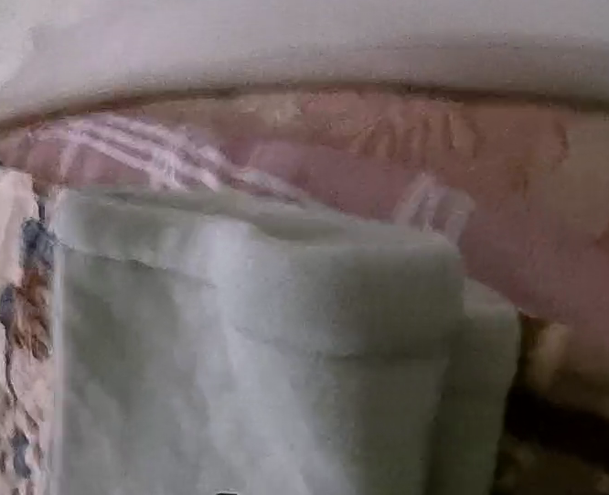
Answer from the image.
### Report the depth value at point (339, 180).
roughly 0.207 m

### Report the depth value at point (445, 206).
roughly 0.178 m

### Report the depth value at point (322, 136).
roughly 0.235 m

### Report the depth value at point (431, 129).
roughly 0.202 m

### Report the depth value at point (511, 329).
roughly 0.115 m

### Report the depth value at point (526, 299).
roughly 0.149 m

